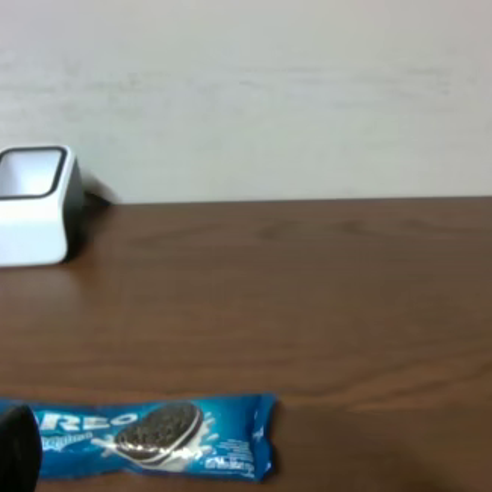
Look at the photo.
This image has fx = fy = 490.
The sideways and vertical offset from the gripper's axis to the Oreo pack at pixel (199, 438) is 49 mm left and 131 mm down.
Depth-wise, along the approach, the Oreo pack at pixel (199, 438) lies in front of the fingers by 141 mm.
